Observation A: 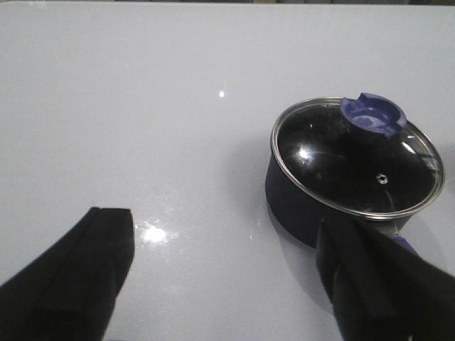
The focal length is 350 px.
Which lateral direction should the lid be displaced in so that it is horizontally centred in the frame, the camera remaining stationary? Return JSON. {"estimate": "left"}
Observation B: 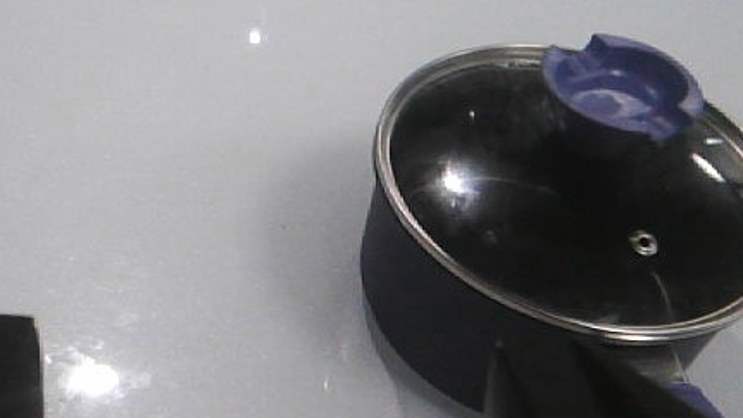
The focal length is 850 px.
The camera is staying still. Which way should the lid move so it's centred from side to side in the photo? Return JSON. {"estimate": "left"}
